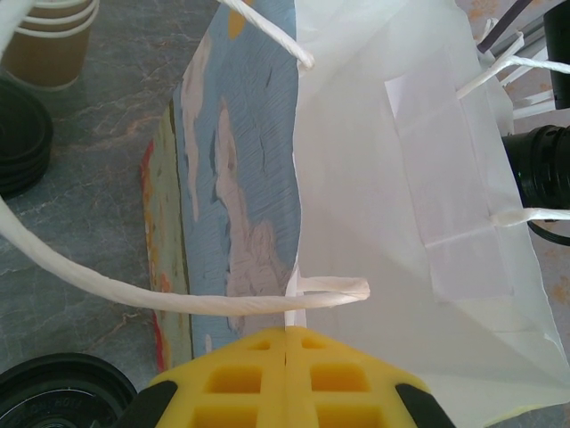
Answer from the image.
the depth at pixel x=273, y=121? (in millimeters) 116 mm, roughly.
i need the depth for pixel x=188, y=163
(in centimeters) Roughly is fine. Roughly 20 cm.
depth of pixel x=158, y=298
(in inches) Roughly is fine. Maybe 4 in.
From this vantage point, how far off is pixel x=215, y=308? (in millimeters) Estimated at 89 mm.
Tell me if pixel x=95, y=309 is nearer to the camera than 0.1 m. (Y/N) N
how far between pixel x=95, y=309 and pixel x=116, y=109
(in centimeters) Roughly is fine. I get 19 cm.
